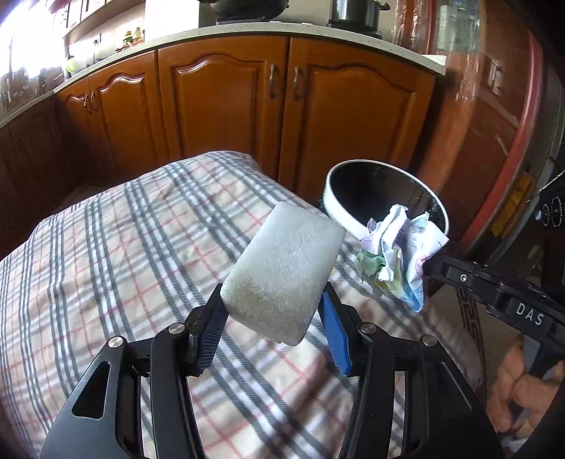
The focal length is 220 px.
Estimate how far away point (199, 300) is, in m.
0.184
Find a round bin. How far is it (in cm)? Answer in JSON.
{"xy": [362, 190], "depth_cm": 37.7}
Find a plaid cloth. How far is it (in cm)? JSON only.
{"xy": [124, 262], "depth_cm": 20.3}
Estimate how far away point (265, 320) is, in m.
0.095
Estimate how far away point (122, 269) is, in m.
0.196
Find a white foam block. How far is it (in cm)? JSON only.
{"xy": [273, 289], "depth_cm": 10.4}
